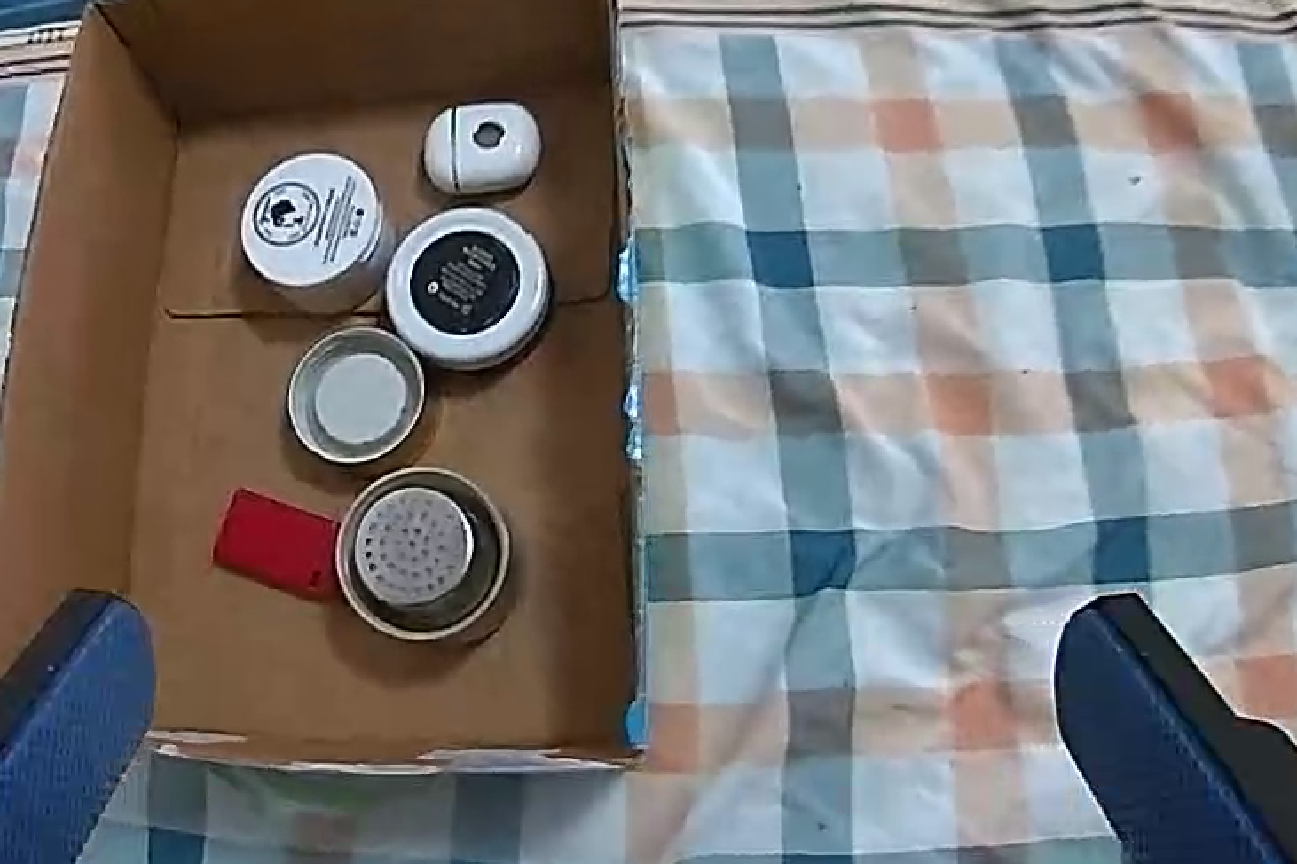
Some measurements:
width of the white round compact at x=465, y=288 = 75 millimeters
lens-to-cloth at x=1047, y=272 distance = 490 millimeters
camera range to the box = 513 millimeters
